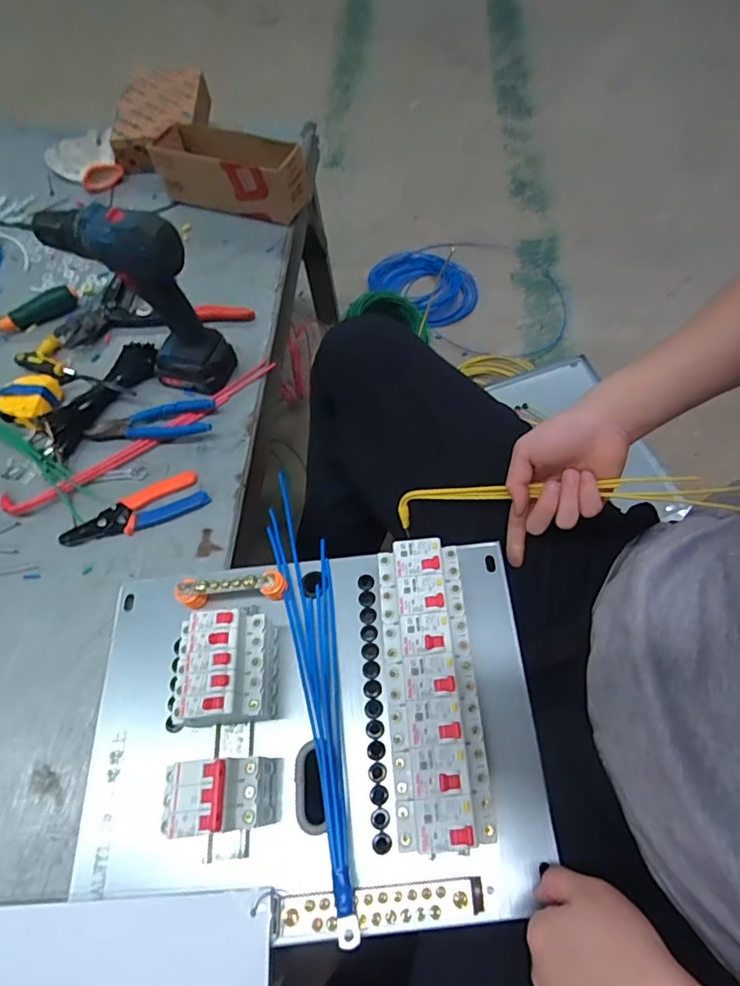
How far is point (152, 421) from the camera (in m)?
0.645
